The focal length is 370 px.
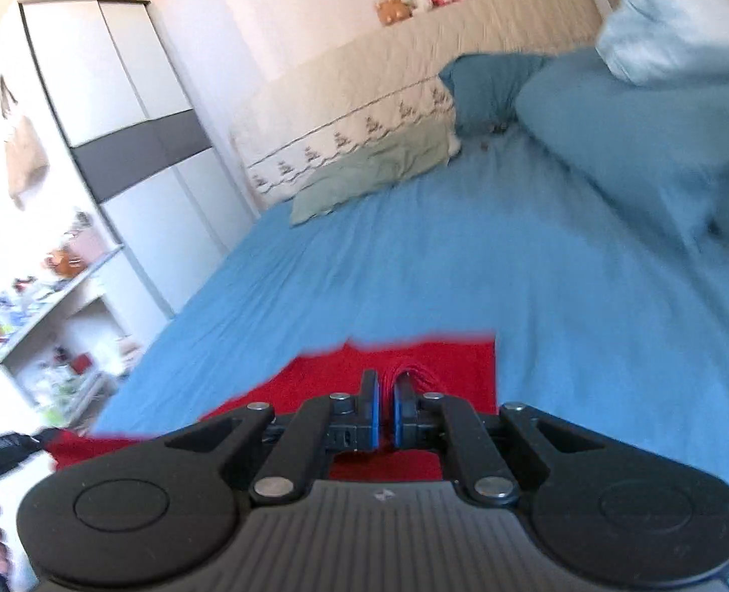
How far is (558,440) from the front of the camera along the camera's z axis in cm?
7.2

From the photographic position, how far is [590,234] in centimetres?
47.6

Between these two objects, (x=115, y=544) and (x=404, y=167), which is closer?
(x=115, y=544)

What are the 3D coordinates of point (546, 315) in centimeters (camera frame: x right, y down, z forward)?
(21.6, 2.3, 40.2)

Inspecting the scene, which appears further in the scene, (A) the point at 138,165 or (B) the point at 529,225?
(A) the point at 138,165

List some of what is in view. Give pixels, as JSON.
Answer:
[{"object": "red cloth", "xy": [417, 361]}]

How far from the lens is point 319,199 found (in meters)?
1.27

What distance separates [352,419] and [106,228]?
4.448 feet

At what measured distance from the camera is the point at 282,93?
1481 mm

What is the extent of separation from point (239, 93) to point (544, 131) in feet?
4.99

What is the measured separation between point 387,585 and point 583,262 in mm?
503

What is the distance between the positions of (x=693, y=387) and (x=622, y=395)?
73mm

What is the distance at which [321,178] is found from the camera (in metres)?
1.32

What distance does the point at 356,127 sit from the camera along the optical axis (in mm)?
1468

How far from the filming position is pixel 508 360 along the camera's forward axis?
378mm

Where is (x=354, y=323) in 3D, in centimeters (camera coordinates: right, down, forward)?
(-1.6, 4.4, 59.5)

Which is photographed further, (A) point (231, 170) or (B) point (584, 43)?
(A) point (231, 170)

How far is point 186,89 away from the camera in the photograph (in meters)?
1.63
